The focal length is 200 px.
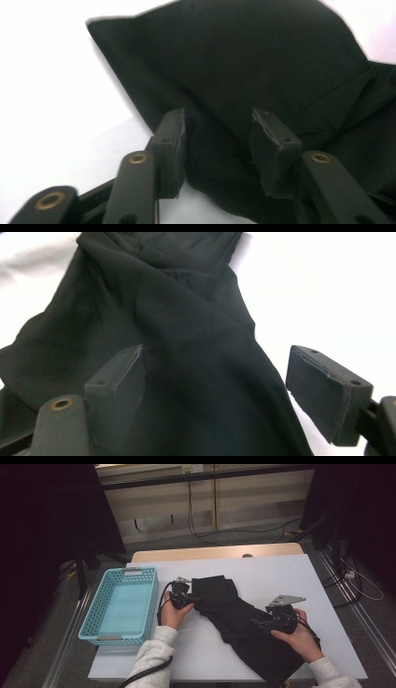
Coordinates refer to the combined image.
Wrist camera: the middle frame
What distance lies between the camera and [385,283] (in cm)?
16.5

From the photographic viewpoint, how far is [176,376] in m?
0.148

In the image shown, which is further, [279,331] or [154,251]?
[154,251]

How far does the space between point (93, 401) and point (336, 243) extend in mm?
247

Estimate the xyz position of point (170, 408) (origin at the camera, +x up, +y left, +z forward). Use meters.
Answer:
(-0.042, 0.018, 0.131)

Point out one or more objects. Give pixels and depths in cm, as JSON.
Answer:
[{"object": "garment", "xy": [187, 325], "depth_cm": 17.1}]

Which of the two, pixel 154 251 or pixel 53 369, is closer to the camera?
pixel 53 369

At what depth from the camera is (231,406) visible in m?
0.124

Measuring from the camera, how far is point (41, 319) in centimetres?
17.8

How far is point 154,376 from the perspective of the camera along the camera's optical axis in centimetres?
15.0

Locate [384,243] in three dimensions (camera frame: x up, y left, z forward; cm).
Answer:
(9.5, -17.7, 19.2)

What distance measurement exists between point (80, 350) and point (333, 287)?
223 millimetres

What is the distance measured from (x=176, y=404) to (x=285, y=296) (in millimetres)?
124

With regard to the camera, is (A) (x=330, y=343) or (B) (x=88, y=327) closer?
(A) (x=330, y=343)

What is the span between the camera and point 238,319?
175 mm

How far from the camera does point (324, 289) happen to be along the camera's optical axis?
6.69 inches

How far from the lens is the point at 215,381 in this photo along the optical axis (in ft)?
0.457

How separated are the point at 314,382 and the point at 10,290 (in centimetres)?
28.3
